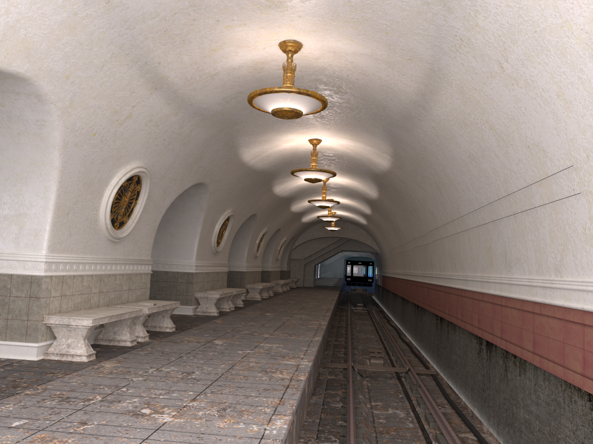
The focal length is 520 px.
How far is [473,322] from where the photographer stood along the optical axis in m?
8.32

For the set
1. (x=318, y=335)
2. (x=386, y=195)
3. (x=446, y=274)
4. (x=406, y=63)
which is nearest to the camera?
(x=406, y=63)

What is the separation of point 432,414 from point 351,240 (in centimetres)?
2487

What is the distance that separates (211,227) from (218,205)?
66cm

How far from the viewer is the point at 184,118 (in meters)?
7.78

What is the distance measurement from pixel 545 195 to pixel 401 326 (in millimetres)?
15554

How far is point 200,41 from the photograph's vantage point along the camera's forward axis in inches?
238

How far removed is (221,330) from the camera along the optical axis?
935cm

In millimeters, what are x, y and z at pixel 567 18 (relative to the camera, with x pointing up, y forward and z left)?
(1375, 3485, -1825)

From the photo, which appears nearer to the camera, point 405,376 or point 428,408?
point 428,408

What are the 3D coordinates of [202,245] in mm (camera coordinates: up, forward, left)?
(-562, 12447, 2266)

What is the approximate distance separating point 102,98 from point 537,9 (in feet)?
14.9

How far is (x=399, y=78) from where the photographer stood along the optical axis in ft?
21.7

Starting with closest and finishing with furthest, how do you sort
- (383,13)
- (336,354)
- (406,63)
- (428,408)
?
1. (383,13)
2. (406,63)
3. (428,408)
4. (336,354)

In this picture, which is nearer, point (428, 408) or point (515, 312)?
point (515, 312)

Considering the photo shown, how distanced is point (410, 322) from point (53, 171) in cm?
1367

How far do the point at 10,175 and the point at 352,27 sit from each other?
430cm

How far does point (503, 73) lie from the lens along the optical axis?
4.68 meters

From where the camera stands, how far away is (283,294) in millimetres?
22601

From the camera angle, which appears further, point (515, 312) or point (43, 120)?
point (515, 312)

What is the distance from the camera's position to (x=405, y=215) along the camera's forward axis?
565 inches

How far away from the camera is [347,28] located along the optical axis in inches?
230

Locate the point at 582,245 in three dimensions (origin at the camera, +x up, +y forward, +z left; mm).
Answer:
(-207, 4463, -2469)
